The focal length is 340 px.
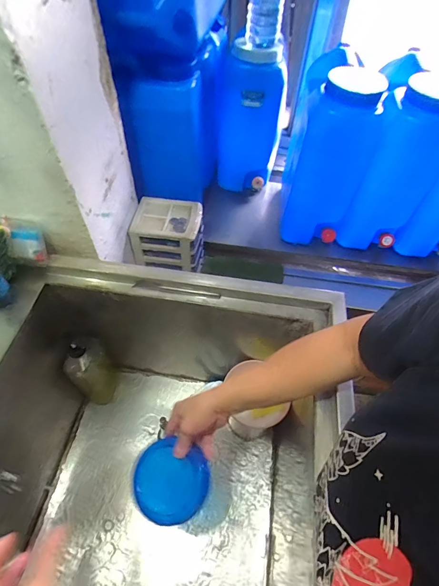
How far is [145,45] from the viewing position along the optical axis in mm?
731

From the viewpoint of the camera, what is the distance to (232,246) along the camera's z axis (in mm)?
1063

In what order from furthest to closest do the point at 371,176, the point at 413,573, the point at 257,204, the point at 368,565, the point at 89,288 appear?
the point at 257,204, the point at 371,176, the point at 89,288, the point at 368,565, the point at 413,573

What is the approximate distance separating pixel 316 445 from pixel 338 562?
0.737ft

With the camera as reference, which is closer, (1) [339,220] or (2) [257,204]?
(1) [339,220]

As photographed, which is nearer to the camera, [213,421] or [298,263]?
[213,421]

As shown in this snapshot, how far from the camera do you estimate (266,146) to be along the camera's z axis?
3.636 ft

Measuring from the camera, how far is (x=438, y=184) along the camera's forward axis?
2.789ft

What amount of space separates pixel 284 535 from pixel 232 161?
103.7 cm

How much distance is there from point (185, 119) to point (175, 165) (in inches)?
4.88

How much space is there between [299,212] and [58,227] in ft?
2.165

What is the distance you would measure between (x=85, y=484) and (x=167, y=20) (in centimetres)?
103.2

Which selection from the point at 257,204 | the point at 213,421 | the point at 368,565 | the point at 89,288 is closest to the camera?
the point at 368,565

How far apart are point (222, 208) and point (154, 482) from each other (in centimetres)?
83.3

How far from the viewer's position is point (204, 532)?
0.757 m

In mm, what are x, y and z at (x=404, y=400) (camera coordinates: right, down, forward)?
(155, 90, 282)

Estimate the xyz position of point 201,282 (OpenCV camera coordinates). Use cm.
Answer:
(-3.4, -1.9, 63.3)

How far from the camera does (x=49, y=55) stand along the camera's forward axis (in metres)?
0.449

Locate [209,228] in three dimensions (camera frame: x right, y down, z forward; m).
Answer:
(-0.030, -0.199, 1.045)

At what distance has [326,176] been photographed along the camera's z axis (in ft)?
2.990

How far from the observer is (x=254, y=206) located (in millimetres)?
1162

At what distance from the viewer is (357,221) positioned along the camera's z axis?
0.975 meters

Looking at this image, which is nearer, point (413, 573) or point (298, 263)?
point (413, 573)
